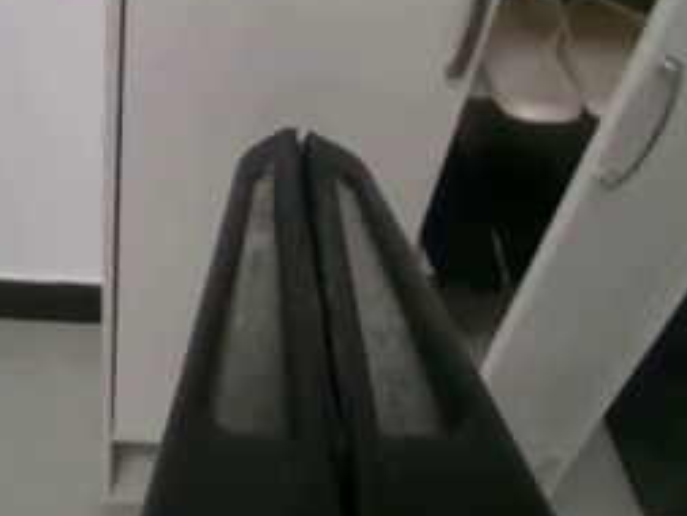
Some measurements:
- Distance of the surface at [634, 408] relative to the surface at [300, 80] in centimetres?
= 81.9
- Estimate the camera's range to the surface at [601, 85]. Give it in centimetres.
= 81.3
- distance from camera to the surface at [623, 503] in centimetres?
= 130.0
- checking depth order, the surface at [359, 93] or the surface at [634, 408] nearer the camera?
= surface at [359, 93]
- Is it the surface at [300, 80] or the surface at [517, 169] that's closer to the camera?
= surface at [300, 80]
